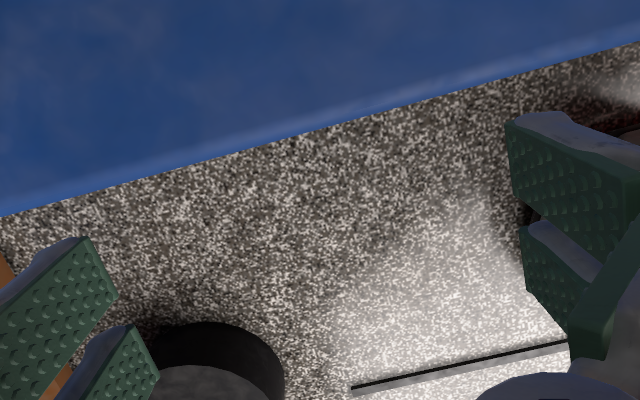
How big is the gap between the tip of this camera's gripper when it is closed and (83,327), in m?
0.060

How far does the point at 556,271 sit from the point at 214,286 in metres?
1.246

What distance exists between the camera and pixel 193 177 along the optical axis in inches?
45.70

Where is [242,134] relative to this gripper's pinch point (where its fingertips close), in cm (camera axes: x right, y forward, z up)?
(-4.2, 13.0, 5.4)

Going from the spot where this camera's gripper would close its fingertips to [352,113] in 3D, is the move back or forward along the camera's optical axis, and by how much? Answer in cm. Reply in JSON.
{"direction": "forward", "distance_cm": 12.9}

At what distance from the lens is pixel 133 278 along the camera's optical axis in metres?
1.268

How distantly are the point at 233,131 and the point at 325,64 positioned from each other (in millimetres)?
63

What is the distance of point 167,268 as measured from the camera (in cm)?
125.7

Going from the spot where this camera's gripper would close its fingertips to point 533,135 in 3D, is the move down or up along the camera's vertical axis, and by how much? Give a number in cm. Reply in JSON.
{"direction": "up", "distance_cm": 3.1}

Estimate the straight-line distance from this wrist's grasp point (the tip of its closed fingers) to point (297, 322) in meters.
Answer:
1.247

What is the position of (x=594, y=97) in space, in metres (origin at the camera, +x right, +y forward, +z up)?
(0.659, 1.095, 0.246)

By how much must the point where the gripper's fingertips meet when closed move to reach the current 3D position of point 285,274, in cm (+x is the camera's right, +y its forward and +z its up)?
(-9.4, 113.9, -19.0)

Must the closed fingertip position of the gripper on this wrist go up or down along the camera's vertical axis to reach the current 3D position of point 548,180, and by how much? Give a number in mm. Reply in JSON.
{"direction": "up", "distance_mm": 21}

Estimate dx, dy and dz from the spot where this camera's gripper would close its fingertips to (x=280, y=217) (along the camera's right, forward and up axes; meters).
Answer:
(-0.102, 1.075, -0.029)

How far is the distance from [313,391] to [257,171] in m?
0.733

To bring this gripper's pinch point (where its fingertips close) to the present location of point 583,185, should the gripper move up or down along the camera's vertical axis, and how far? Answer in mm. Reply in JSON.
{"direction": "up", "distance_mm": 20}

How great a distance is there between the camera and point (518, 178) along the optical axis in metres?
0.114

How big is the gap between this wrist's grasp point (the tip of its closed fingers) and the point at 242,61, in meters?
0.152

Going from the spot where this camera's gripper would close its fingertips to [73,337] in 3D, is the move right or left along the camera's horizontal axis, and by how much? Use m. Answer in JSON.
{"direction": "left", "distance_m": 0.057}

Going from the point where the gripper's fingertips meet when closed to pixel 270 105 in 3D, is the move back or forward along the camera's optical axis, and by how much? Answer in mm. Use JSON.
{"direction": "forward", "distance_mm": 124}
